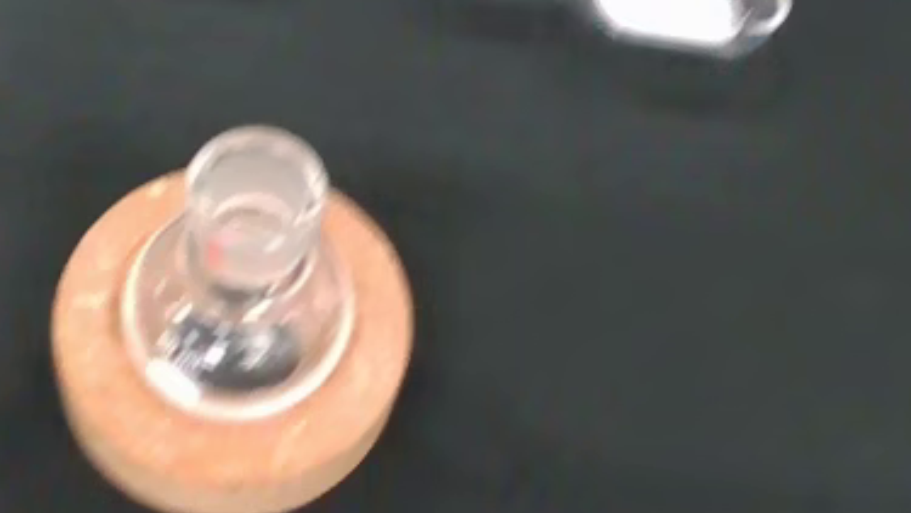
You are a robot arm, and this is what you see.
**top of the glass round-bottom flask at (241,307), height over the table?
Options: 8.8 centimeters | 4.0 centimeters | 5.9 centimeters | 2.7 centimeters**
8.8 centimeters

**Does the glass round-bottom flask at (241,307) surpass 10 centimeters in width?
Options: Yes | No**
No

